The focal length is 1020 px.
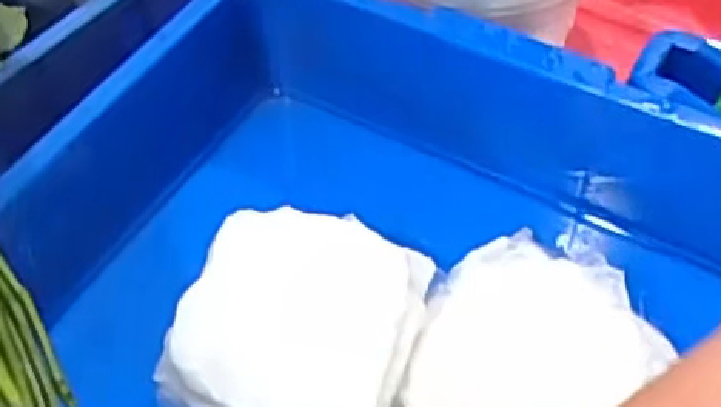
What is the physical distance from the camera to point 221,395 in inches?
21.65

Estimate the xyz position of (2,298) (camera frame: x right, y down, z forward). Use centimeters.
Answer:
(-16.1, 4.2, 46.5)

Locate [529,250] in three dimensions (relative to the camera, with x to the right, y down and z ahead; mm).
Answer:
(98, 27, 594)

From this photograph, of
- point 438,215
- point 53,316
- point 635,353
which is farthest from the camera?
point 438,215

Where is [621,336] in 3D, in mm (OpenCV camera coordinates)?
(140, 71, 550)

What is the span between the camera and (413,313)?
578 mm

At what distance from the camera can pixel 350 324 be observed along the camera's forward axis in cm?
59.2

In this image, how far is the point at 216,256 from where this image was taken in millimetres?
589

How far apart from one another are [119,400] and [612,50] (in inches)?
18.15

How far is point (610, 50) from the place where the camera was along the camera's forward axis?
2.667ft

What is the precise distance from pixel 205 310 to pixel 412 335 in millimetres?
117

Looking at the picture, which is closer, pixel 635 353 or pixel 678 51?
pixel 635 353

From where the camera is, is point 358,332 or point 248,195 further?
point 248,195

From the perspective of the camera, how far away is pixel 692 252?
0.637 metres

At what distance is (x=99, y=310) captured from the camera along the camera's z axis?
64.3cm

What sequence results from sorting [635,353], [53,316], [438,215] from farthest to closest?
[438,215] > [53,316] > [635,353]

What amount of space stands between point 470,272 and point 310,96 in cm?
17.7

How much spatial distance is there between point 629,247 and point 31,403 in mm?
382

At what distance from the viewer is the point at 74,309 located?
626 mm

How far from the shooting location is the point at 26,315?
46.8 cm

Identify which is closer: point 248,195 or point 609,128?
point 609,128

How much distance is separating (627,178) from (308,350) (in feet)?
0.739

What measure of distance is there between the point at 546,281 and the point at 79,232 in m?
0.278
